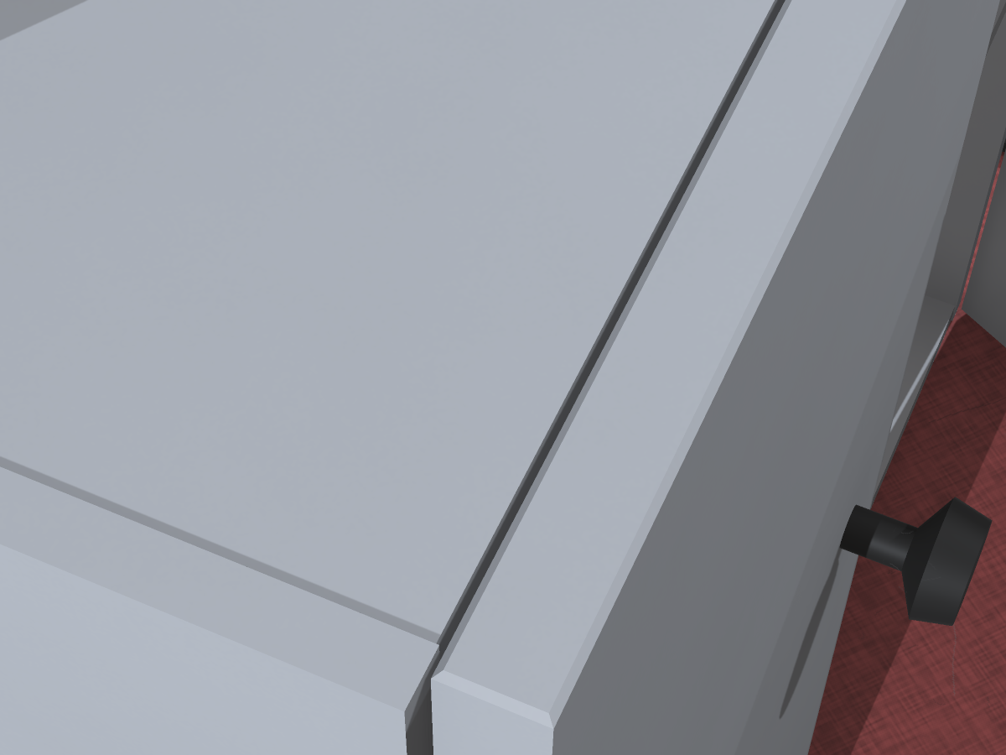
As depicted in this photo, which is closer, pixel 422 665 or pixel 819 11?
pixel 422 665

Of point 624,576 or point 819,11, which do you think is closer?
point 624,576

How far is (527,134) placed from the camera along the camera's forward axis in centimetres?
29.3

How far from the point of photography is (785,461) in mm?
364

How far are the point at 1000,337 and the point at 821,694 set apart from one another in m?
0.22

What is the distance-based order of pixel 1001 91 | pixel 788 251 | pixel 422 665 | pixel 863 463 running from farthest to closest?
pixel 1001 91, pixel 863 463, pixel 788 251, pixel 422 665

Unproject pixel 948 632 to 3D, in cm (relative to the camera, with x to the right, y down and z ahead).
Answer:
(13.9, 8.0, 75.8)

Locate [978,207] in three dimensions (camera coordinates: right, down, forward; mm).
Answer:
(152, -54, 776)

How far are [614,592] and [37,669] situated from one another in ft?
0.24

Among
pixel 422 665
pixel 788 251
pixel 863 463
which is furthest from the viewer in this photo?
pixel 863 463

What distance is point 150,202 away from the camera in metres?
0.29

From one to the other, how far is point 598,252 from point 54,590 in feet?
0.24

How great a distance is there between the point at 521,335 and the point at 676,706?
0.288ft

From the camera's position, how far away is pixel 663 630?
302 mm

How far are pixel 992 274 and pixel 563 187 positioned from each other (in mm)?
533

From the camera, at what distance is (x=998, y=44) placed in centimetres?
71.6

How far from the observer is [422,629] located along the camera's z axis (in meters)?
0.26

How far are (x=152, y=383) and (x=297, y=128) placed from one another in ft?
0.13

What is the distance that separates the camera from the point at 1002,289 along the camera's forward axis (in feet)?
2.62

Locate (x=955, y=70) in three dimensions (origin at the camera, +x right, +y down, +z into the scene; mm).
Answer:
(74, -50, 395)

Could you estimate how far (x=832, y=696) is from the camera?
74.5 cm

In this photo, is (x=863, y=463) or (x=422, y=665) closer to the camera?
(x=422, y=665)

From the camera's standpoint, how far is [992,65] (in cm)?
72.4
